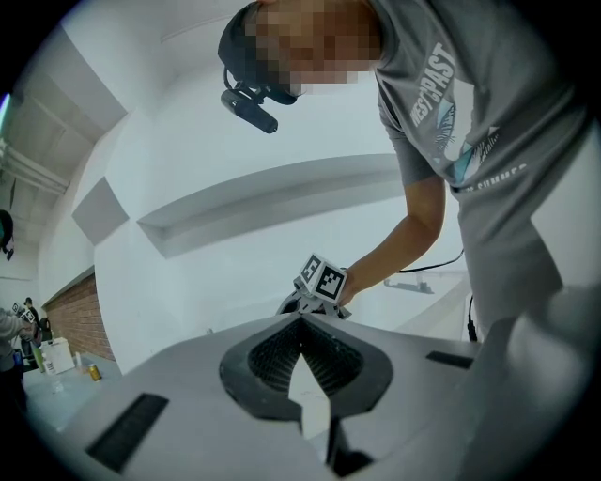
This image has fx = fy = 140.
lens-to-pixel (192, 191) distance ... 39.6 cm
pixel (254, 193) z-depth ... 51.4 cm
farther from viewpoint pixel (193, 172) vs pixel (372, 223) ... pixel (372, 223)
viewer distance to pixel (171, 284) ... 47.3 cm
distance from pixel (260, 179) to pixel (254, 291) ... 40.6 cm
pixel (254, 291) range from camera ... 50.5 cm
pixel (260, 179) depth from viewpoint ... 45.1 cm
